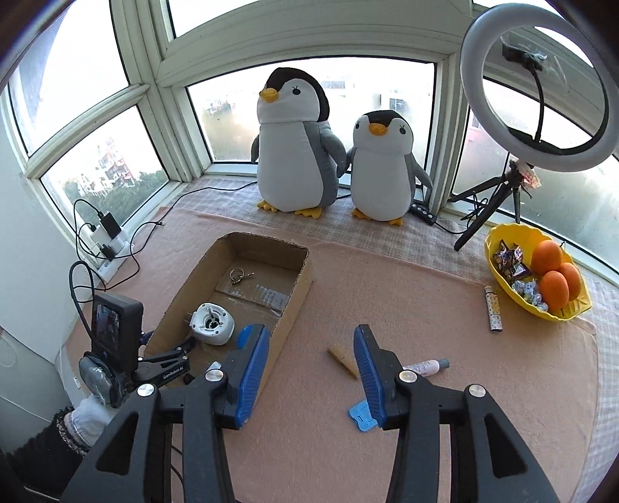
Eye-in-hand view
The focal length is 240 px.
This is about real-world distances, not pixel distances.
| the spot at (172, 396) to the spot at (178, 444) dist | 301mm |
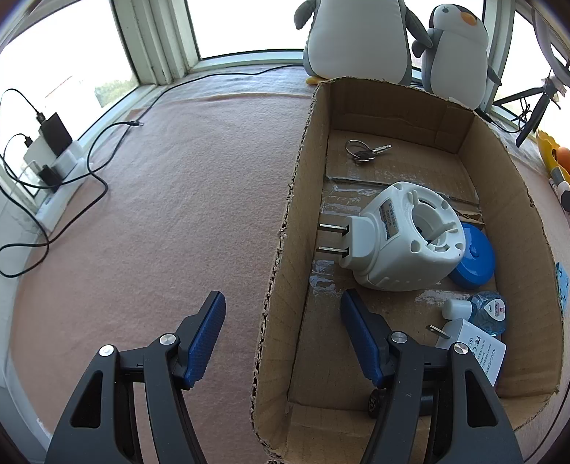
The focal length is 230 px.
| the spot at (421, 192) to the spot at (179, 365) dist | 140mm |
